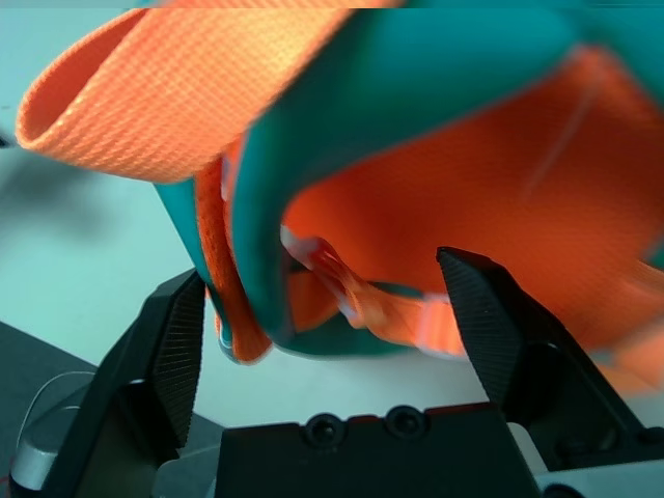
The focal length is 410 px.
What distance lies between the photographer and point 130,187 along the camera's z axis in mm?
413

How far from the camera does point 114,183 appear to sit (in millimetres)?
421

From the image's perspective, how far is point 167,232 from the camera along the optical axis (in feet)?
1.24

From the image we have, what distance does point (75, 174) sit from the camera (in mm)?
440

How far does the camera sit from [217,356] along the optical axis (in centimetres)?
33.1

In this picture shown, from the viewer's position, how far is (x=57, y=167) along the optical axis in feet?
1.48
